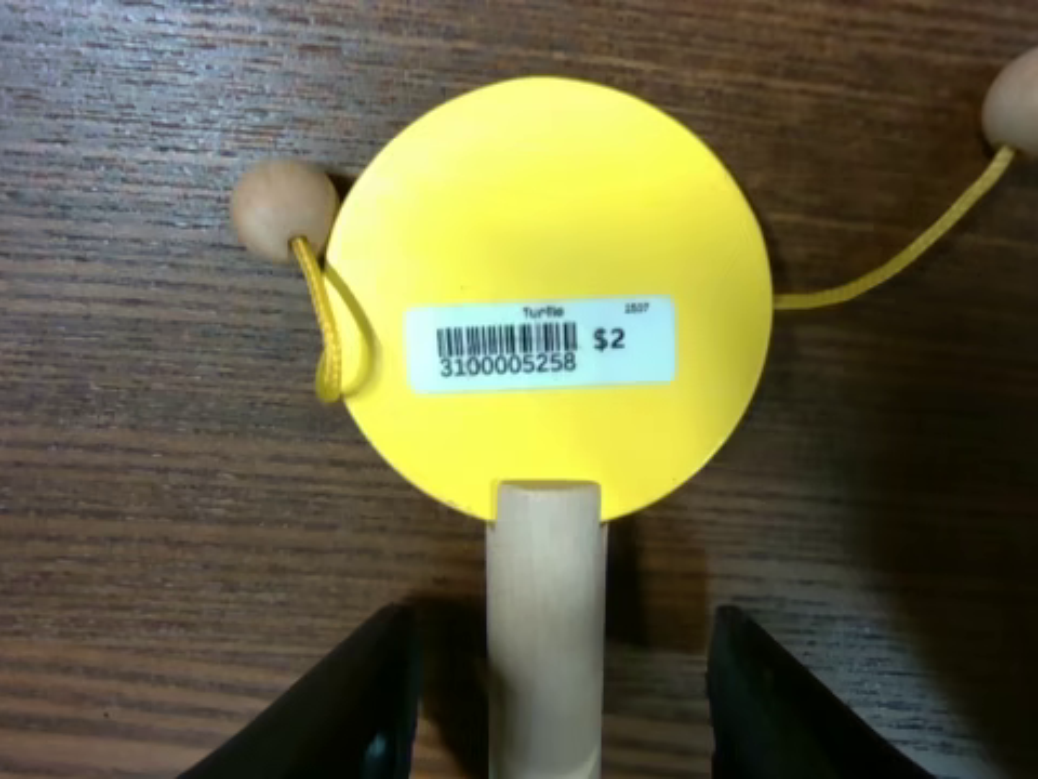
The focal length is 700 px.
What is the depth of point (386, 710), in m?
0.079
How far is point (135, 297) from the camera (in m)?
0.087
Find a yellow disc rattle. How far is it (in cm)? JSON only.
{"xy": [546, 301], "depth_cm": 7.7}
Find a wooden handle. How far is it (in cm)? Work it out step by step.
Position in the image: (546, 537)
Edge pixels: (487, 630), (602, 630)
Size in pixels = 602 − 487 = 115 px
Physical size ≈ 1.4 cm
Distance from the camera = focal length × physical size ÷ size in pixels = 700 × 1.4 ÷ 115 = 8.5 cm
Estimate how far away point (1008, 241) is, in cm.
8.7
